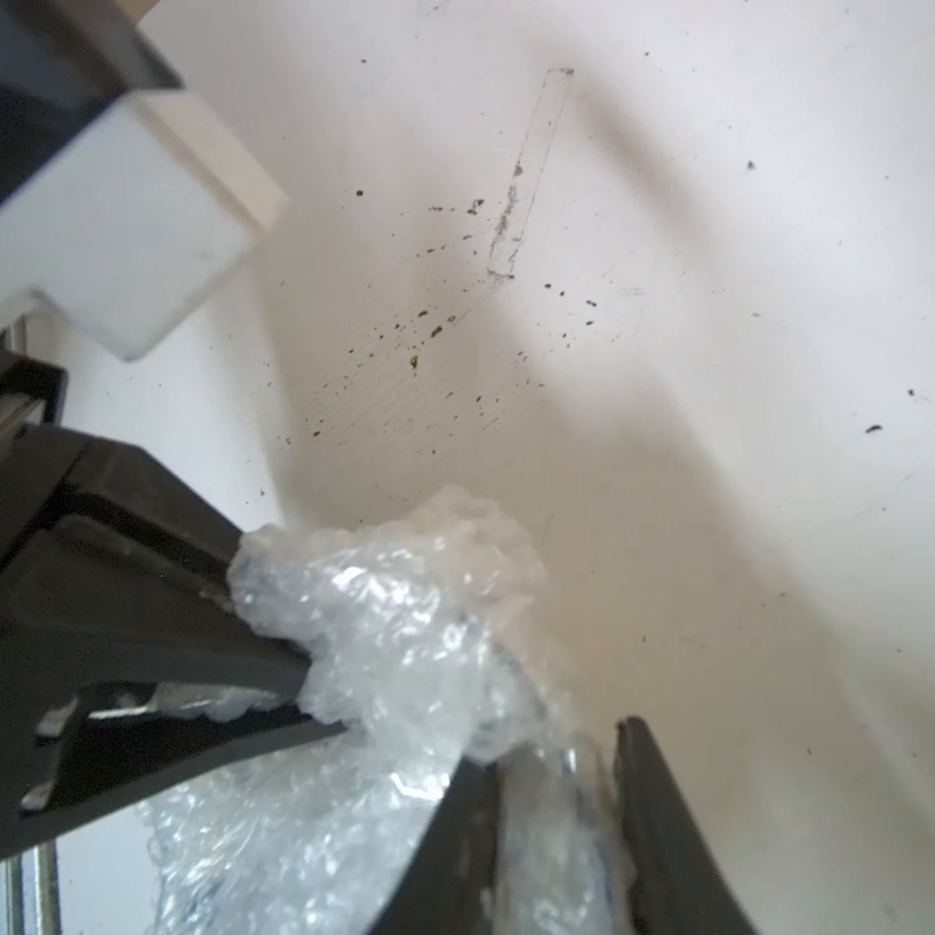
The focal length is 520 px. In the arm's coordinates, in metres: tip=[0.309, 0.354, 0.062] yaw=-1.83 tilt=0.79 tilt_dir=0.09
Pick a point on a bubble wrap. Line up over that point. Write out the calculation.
Bubble wrap: pixel (285, 839)
Where the gripper would land: (546, 759)
Gap right in the image ≈ -0.065 m
Gap up in the image ≈ -0.023 m
Image right, in the arm's axes = (cos(yaw), sin(yaw)) = (cos(-1.83), sin(-1.83)) = (-0.256, -0.967)
Image up, in the arm's axes = (-sin(yaw), cos(yaw)) = (0.967, -0.256)
Move = gap right · image right + gap up · image up = -0.065 · (-0.256, -0.967) + (-0.023) · (0.967, -0.256) = (-0.006, 0.069) m
New position = tip + move = (0.309, 0.354) + (-0.006, 0.069) = (0.303, 0.423) m
Length of the move = √((-0.006)² + 0.069²) = 0.069 m
Lined up before the move (within 0.02 m)? 0.069 ≥ 0.02, so no
